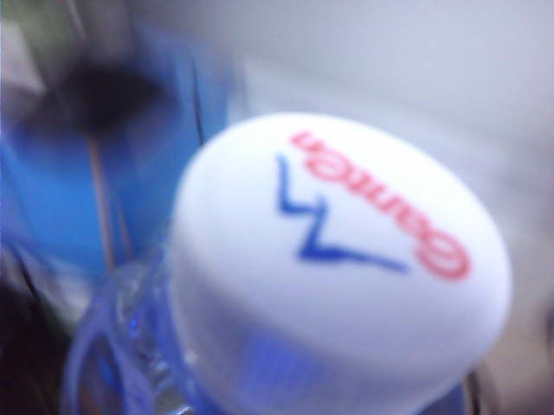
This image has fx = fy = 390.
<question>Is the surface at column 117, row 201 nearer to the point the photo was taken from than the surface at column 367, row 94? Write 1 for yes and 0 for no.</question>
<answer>1</answer>
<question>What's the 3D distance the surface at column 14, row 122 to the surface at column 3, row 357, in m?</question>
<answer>0.15</answer>
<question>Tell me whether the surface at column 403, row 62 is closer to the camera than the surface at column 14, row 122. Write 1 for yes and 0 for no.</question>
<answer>0</answer>
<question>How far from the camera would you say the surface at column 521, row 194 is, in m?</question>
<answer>0.39</answer>
